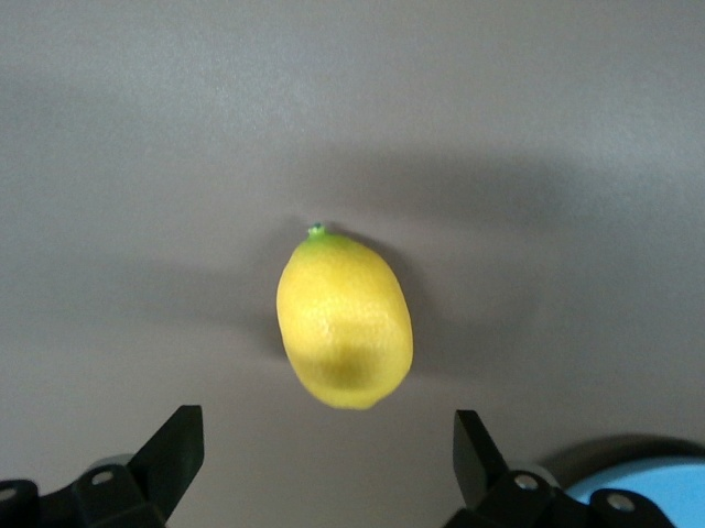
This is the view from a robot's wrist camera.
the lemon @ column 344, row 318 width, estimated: 5.8 centimeters
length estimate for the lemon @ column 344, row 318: 9.0 centimeters
